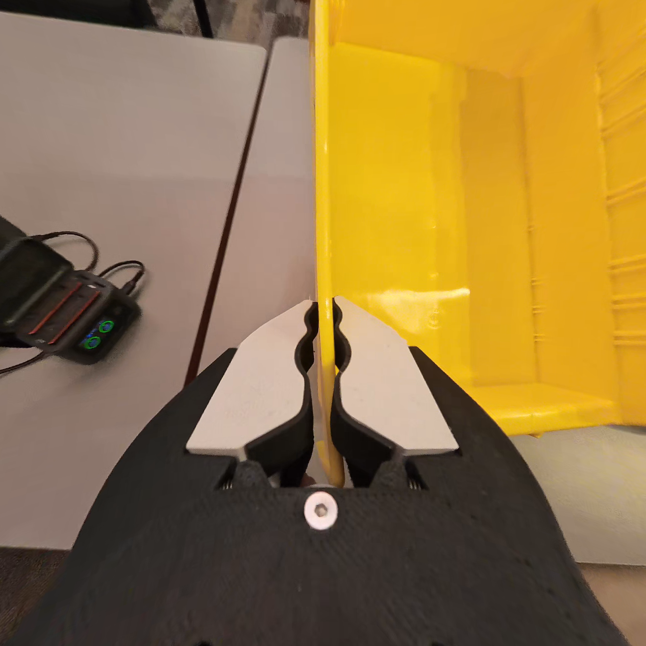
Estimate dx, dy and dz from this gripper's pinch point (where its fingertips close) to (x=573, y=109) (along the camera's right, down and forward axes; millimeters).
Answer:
(167, -132, 38)

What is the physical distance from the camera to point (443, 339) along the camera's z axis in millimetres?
193

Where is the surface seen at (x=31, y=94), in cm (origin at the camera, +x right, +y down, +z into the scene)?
(-43.4, -34.0, 40.4)

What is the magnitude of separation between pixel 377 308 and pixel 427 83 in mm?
169

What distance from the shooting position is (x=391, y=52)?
194 mm

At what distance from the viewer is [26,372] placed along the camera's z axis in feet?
0.858

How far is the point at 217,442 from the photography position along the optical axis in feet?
0.211

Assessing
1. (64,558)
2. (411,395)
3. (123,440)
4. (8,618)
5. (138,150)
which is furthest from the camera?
(8,618)

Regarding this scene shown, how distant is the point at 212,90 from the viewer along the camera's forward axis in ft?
1.425

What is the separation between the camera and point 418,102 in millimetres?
196

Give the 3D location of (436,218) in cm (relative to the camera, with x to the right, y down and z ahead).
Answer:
(8.2, -7.5, 19.5)

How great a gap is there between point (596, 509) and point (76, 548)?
37.1cm

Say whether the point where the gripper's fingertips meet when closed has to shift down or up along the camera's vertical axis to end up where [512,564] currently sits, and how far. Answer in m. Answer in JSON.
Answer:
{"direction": "down", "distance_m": 0.048}

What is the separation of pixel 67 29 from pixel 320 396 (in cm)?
78.2

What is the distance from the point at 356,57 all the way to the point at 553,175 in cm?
16.2

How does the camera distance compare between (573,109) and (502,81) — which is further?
(502,81)

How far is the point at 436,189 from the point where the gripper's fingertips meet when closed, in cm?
13.0

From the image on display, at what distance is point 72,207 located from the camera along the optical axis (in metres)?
0.334

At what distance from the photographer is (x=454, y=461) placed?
6.1 centimetres

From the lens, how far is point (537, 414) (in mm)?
155

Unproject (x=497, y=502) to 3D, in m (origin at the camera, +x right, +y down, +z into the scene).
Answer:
(0.035, 0.036, 0.054)

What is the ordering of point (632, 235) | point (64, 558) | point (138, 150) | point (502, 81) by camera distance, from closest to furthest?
point (632, 235)
point (502, 81)
point (138, 150)
point (64, 558)

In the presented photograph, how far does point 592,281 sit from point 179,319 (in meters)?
0.351

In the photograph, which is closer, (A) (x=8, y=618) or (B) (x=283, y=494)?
(B) (x=283, y=494)

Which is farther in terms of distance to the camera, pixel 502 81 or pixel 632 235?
pixel 502 81

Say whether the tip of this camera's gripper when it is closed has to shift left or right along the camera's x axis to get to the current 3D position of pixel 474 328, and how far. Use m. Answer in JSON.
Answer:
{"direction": "right", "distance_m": 0.110}

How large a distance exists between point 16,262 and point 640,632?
595 millimetres
